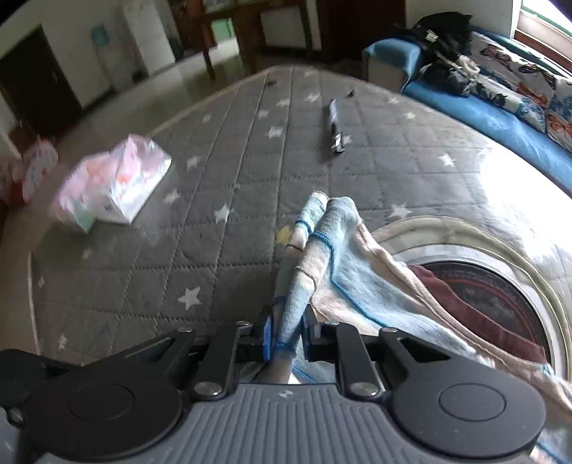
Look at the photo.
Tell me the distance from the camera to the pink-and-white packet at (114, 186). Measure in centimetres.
approximately 27.4 cm
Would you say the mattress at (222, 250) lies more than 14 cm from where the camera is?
yes
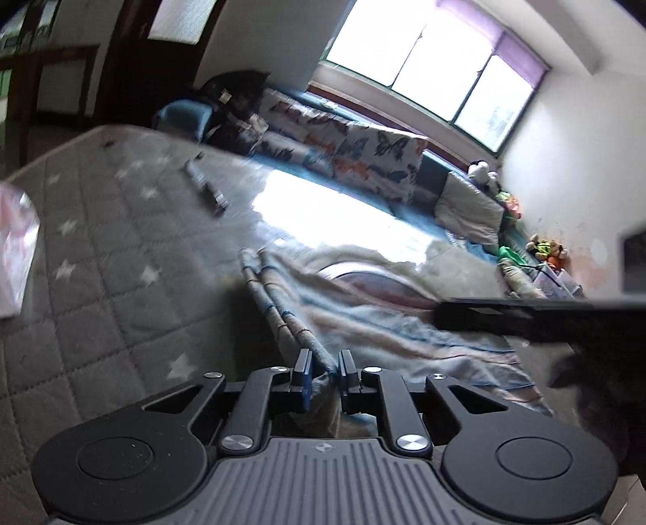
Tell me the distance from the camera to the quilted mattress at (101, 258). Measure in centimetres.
approximately 22.9 cm
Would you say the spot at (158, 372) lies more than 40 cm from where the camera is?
no
